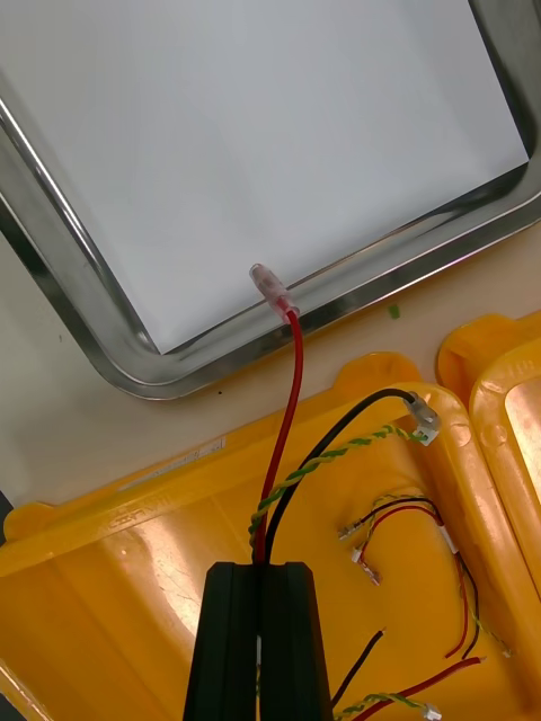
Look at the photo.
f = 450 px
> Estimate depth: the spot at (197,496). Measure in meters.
0.213 m
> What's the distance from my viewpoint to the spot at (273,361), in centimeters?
26.2 cm
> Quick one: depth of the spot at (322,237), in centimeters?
23.1 cm
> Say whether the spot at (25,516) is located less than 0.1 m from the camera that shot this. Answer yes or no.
no
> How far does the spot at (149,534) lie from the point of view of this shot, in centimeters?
30.4 cm
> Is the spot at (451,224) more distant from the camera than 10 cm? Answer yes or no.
yes
